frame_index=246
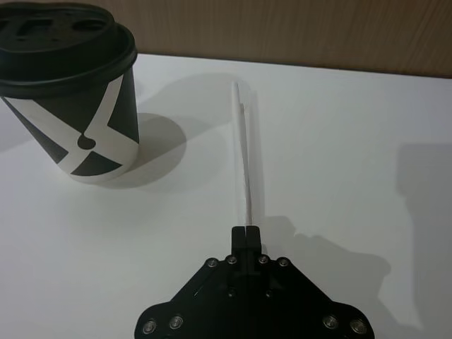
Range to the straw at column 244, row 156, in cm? 23.9
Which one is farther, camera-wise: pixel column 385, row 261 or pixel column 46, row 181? pixel column 46, row 181
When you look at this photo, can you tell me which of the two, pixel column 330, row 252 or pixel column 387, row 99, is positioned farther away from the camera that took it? pixel column 387, row 99
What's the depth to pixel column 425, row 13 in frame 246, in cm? 30.3
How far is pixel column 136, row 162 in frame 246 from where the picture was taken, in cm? 23.6
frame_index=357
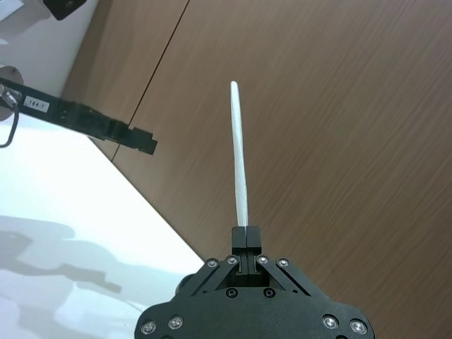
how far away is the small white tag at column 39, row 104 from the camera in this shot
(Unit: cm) 25.5
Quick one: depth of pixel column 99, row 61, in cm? 78.8
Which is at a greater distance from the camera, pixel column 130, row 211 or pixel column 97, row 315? pixel column 130, row 211
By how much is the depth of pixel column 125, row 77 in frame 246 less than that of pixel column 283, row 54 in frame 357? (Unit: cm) 32.9
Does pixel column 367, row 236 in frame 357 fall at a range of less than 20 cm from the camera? no
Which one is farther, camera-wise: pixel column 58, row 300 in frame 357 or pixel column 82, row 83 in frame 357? pixel column 82, row 83 in frame 357
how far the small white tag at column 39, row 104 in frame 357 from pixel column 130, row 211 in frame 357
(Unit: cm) 36.6
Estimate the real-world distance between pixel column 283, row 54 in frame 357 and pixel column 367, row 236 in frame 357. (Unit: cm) 33.8
